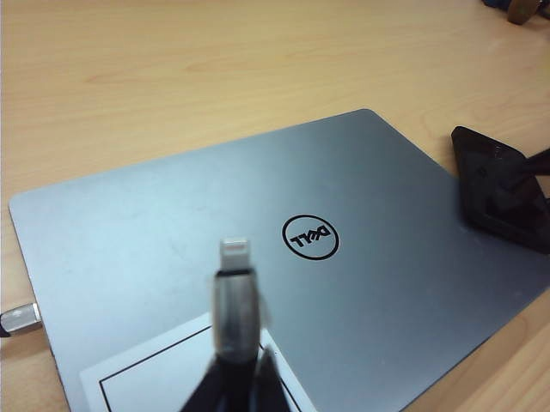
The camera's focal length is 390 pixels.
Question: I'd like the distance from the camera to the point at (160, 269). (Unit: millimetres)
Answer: 232 mm

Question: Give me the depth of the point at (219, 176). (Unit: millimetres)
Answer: 296 mm

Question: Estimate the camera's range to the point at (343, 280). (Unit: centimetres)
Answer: 25.0 cm

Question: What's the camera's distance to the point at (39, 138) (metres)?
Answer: 0.322 m

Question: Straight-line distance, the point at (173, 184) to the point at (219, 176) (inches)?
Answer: 1.4 in

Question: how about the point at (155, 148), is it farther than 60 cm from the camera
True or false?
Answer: False

